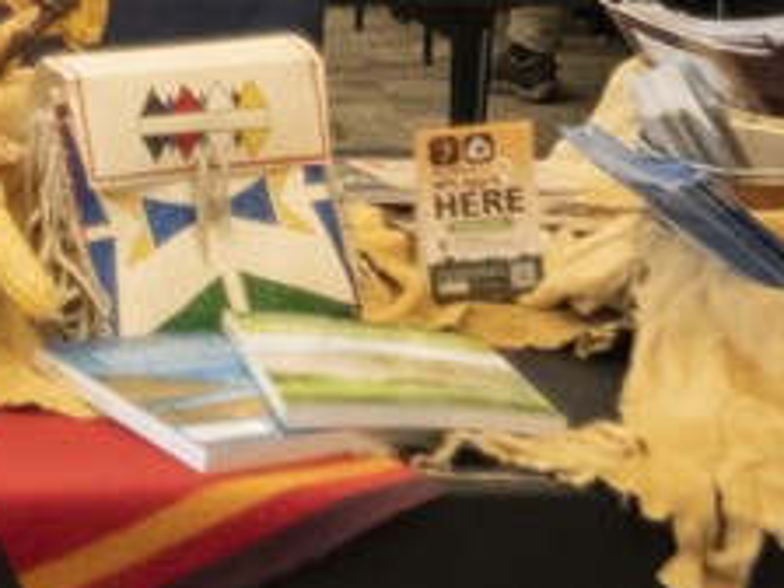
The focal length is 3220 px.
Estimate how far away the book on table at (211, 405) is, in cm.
231.1
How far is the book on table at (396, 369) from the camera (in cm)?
234.2
